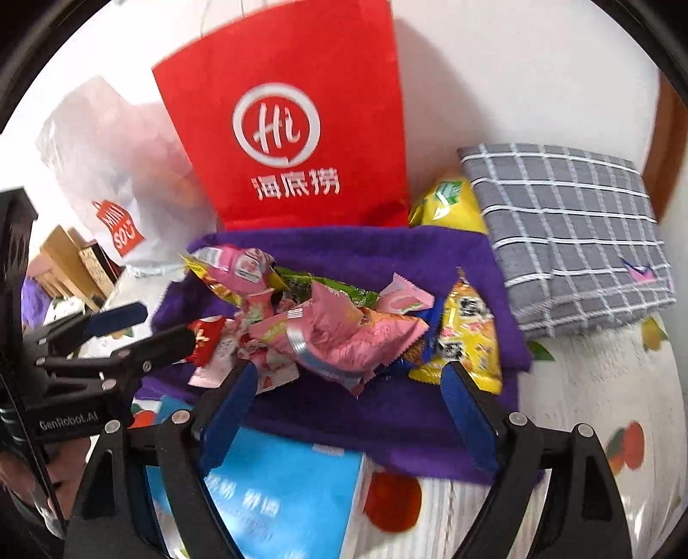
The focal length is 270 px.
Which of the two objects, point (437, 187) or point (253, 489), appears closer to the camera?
point (253, 489)

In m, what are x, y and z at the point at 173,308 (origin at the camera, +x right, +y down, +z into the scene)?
(-0.191, 0.017, 0.240)

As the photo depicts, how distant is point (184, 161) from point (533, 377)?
0.454m

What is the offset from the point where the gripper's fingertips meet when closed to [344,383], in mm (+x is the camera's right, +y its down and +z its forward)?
(-5, 26, 45)

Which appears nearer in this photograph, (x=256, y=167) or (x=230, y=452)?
(x=230, y=452)

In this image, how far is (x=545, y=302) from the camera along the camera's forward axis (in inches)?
7.19

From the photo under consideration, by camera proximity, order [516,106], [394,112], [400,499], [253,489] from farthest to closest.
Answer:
[516,106], [394,112], [400,499], [253,489]

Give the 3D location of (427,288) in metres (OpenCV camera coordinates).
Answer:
(0.074, -0.004, 0.246)

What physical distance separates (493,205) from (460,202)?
0.127 feet

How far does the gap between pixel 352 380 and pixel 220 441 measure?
111 millimetres

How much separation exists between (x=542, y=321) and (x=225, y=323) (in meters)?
0.284

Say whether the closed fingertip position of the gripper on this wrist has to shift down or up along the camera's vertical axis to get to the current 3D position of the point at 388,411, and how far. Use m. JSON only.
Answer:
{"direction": "down", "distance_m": 0.052}

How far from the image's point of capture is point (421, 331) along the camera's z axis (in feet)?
0.551

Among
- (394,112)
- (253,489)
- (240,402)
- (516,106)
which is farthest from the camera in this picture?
(516,106)

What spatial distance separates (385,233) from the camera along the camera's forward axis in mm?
262

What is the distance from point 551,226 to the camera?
21.6cm

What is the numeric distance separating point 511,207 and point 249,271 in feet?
0.844

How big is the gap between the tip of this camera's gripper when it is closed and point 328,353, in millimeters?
24

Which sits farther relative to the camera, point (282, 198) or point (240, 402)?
point (282, 198)

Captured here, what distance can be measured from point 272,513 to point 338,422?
9.0 centimetres

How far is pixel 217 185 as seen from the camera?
0.251m

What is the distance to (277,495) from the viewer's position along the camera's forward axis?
107 mm

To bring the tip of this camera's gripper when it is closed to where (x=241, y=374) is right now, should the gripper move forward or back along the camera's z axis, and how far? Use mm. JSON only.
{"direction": "back", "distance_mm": 35}

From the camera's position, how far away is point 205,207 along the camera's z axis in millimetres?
300

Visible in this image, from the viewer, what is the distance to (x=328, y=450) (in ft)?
0.416

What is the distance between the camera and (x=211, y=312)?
26.8 centimetres

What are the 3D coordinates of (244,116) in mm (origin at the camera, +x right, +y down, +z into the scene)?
(-94, -158, 185)
